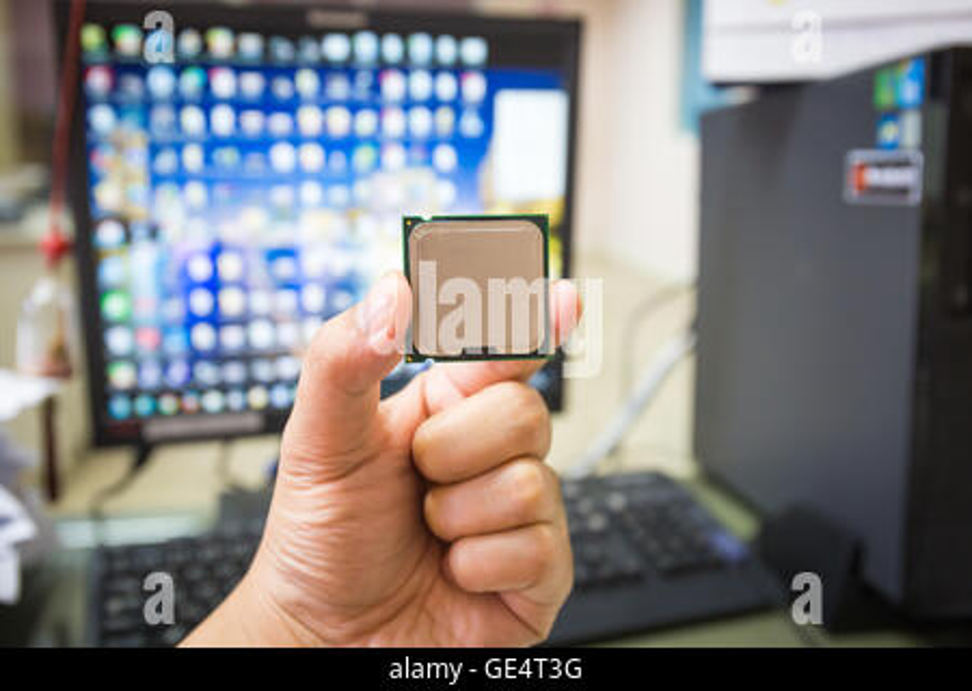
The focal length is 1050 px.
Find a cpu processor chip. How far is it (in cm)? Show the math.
Location: (478, 288)
Endpoints: (448, 217), (506, 357)
Size in the image = sqrt((506 - 448)^2 + (357 - 217)^2) = 152 px
Actual size ≈ 4.0 cm
Distance from the camera = focal length * actual size / size in the image = 1050 * 4.0 / 152 = 27.6 cm
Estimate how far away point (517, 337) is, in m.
0.278
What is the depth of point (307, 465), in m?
0.344
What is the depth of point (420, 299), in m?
0.279
